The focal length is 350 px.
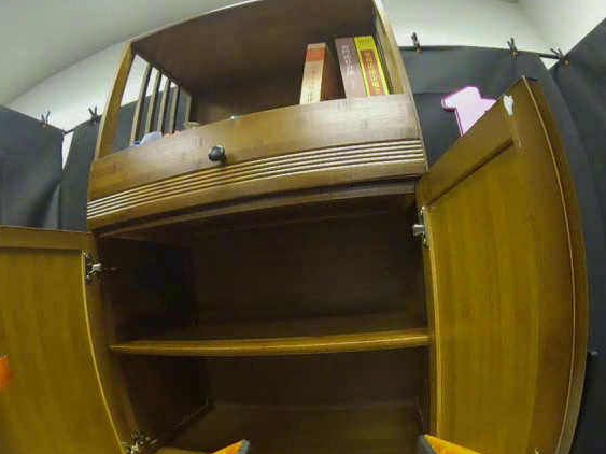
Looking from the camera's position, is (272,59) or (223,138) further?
(272,59)

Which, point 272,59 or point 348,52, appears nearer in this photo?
point 348,52

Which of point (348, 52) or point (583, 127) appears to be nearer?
point (348, 52)

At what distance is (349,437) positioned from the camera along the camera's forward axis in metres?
0.615

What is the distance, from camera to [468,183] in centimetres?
27.6

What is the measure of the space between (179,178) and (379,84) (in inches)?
17.65

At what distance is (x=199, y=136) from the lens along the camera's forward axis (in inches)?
21.46

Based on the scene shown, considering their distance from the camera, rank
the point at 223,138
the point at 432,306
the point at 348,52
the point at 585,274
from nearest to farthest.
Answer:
the point at 585,274 < the point at 432,306 < the point at 223,138 < the point at 348,52

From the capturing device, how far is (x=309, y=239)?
89.8cm

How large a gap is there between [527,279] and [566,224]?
0.060 metres

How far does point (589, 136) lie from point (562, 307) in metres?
1.195

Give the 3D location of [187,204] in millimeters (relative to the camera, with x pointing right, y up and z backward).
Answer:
(-179, 43, -517)

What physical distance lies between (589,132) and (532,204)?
116.1 centimetres

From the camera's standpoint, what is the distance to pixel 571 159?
2.898 ft

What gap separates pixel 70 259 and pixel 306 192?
43.0 cm

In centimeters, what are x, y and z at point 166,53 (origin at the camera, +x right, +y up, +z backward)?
(-38.5, 57.8, -80.9)

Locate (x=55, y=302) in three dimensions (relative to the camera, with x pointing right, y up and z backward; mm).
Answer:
(-418, -120, -455)

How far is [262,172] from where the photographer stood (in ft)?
1.637

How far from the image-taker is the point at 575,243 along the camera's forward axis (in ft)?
0.443

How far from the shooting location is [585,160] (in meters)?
0.866

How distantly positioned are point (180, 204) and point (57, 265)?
9.89 inches

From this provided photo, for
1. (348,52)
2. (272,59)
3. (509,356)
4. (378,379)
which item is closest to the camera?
(509,356)

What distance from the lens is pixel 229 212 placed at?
51.0 centimetres
